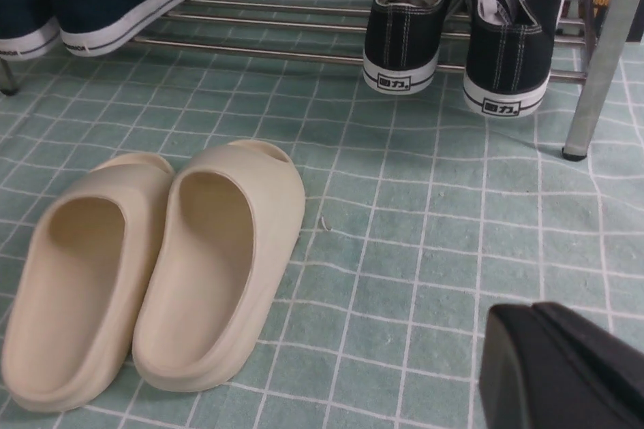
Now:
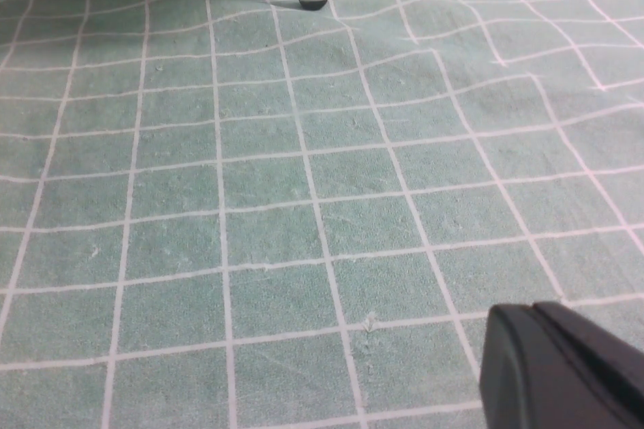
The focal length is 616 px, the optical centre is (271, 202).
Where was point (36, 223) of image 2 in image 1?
[354, 307]
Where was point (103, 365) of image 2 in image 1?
[391, 422]
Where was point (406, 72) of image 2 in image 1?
[639, 246]
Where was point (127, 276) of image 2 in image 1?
[408, 365]
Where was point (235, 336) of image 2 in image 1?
out of view
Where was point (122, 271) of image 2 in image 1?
[405, 360]
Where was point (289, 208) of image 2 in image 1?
hidden
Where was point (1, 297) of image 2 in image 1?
[334, 356]
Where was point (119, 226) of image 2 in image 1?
[405, 325]
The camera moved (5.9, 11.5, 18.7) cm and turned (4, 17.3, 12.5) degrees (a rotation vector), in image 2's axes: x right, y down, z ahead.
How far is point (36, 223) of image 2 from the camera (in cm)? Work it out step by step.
In image 1: (354, 307)
Lens distortion: small
With the camera's turn undone = (354, 307) rotated by (-4, -17.3, -12.5) degrees = (194, 351)
Disparity in x = 194 − 36 = 158 px
Pixels from centre = 194 − 271 = -77 px
Depth = (focal length × move right − pixels from centre × move ahead) ÷ disparity = (616 × 5.9 − (-77) × 18.7) ÷ 158 = (3634.4 − (-1439.9)) ÷ 158 = 5074.3 ÷ 158 = 32.1 cm
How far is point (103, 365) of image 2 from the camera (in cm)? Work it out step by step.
In image 1: (391, 422)
Lens distortion: small
With the camera's turn undone = (391, 422) rotated by (-4, -17.3, -12.5) degrees = (255, 454)
Disparity in x = 255 − 103 = 152 px
Pixels from centre = 255 − 271 = -16 px
Depth = (focal length × move right − pixels from centre × move ahead) ÷ disparity = (616 × 5.9 − (-16) × 18.7) ÷ 152 = (3634.4 − (-299.2)) ÷ 152 = 3933.6 ÷ 152 = 25.9 cm
